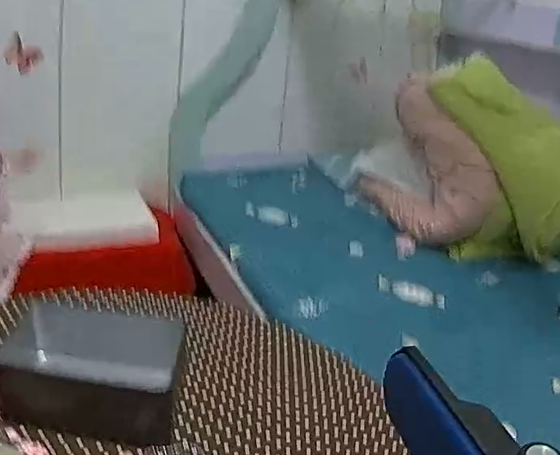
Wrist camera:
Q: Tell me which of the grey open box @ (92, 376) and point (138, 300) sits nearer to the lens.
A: The grey open box @ (92, 376).
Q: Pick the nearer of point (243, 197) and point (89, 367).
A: Point (89, 367).
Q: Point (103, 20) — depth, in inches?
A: About 56.0 inches.
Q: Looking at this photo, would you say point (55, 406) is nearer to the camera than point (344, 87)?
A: Yes.
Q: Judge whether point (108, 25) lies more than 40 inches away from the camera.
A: Yes.
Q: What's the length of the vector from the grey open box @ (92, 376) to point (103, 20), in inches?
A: About 54.9 inches.
